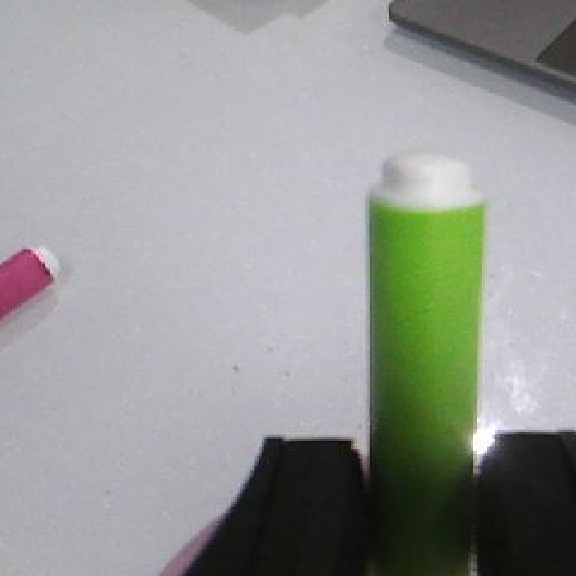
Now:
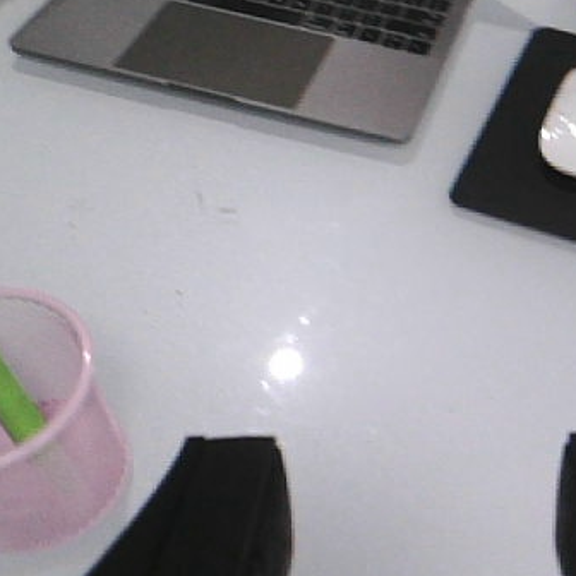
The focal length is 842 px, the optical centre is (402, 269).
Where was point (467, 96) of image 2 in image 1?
out of view
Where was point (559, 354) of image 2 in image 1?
out of view
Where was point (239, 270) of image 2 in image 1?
out of view
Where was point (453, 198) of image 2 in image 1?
out of view
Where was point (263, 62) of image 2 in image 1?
out of view
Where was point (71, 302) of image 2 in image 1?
hidden
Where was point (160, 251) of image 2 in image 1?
out of view
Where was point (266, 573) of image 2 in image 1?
on the gripper
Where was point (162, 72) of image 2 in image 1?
out of view
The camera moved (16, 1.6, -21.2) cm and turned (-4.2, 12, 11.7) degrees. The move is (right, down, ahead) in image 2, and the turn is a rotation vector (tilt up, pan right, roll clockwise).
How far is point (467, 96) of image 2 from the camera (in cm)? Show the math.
Same point in image 1: out of view, so can't triangulate
Estimated depth ≈ 61.5 cm
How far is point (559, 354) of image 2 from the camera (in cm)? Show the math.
Same point in image 1: out of view, so can't triangulate
Estimated depth ≈ 48.2 cm
